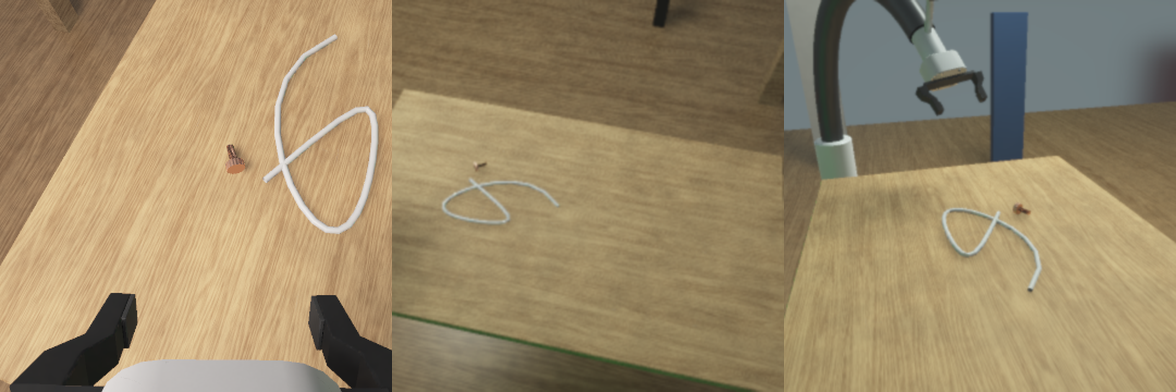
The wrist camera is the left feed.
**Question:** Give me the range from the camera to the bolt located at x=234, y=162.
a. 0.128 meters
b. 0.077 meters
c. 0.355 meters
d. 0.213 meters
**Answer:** c

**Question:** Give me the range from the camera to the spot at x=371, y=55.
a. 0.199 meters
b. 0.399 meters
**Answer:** b

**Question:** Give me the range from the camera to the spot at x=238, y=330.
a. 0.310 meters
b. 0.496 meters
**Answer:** a

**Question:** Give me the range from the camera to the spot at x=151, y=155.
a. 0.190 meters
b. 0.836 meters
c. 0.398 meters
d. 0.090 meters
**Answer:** c

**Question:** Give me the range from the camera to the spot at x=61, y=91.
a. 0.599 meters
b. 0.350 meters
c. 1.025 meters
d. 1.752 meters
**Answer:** d

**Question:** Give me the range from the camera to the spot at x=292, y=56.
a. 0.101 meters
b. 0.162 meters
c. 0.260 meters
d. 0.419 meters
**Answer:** d

